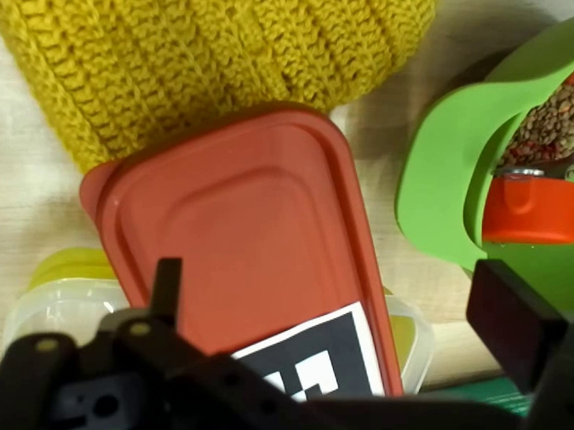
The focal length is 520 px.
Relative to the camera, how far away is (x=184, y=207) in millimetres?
221

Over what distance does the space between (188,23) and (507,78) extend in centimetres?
15.5

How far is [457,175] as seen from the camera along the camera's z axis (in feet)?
0.828

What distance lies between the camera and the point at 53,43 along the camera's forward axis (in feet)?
0.701

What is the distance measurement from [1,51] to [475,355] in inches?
15.95

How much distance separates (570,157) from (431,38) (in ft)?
0.378

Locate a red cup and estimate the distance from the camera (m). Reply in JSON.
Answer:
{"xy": [533, 212], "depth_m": 0.300}

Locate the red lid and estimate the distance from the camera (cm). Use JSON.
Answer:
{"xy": [248, 233], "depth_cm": 23.9}

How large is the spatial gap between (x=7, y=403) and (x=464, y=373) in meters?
0.426

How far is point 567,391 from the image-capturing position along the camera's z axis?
9.4 cm

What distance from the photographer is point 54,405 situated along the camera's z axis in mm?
94

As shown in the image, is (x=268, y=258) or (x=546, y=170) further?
(x=546, y=170)

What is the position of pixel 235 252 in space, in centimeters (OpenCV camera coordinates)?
(-2.4, 1.7, 24.0)

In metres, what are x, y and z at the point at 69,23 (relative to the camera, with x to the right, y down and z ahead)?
(-0.091, -0.080, 0.213)

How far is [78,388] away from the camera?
10.3 centimetres

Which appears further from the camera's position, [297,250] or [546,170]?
[546,170]

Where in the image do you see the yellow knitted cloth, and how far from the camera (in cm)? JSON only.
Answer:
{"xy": [205, 48], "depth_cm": 23.8}

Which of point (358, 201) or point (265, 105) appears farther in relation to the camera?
point (358, 201)

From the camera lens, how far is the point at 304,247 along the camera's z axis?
0.827 ft

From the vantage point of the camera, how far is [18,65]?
0.740ft
